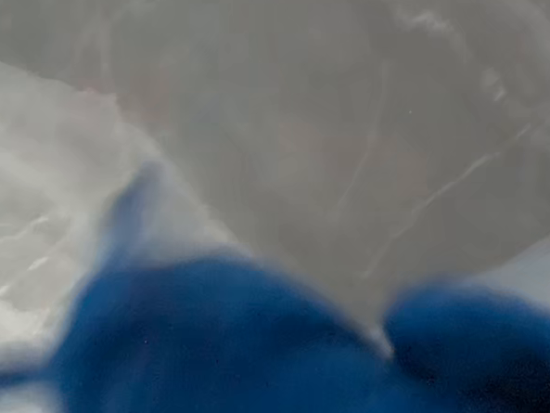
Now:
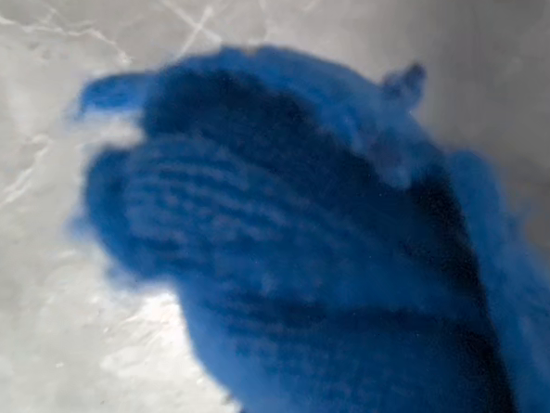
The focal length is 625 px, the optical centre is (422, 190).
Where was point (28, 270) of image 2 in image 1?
out of view
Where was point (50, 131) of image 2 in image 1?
out of view
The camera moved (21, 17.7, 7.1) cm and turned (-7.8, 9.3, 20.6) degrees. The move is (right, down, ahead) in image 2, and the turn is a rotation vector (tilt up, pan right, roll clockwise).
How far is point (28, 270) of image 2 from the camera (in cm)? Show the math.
In image 1: out of view, so can't triangulate
Estimated depth ≈ 15.1 cm
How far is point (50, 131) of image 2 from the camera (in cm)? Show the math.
In image 1: out of view, so can't triangulate
Estimated depth ≈ 13.9 cm
